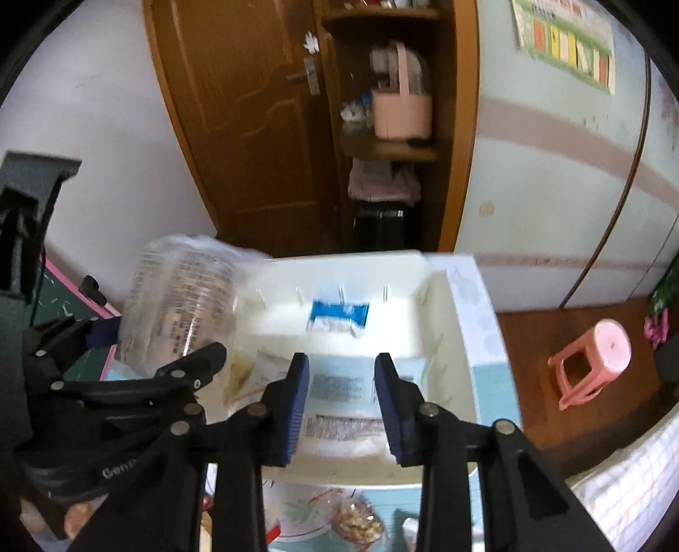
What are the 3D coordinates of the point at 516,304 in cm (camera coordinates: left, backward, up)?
(-81.3, -99.7, -5.4)

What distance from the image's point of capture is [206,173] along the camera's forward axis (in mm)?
1243

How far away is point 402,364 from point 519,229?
73.8cm

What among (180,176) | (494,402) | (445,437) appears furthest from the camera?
(180,176)

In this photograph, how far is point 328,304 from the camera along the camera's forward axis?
1.123ft

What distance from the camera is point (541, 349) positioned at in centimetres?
90.2

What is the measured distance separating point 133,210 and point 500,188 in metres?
1.409

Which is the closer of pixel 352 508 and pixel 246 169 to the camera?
pixel 352 508

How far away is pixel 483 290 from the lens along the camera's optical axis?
13.85 inches

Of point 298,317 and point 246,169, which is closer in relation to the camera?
point 298,317

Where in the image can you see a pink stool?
[594, 361]

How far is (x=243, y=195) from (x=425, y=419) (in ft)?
5.086

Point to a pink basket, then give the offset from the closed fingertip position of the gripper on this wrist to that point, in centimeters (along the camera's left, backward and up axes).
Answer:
(401,111), offset (-17.4, -46.3, 55.2)

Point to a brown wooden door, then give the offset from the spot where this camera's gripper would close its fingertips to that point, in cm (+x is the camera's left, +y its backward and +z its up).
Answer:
(238,128), offset (51.4, -91.6, 86.5)

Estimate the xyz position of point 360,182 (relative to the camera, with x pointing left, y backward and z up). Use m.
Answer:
(-0.079, -0.961, 0.435)

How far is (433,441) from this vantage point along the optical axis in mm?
62

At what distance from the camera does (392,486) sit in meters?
0.148

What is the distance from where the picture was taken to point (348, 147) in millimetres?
682

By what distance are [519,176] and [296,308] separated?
69.5 centimetres

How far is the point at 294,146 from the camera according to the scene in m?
1.136
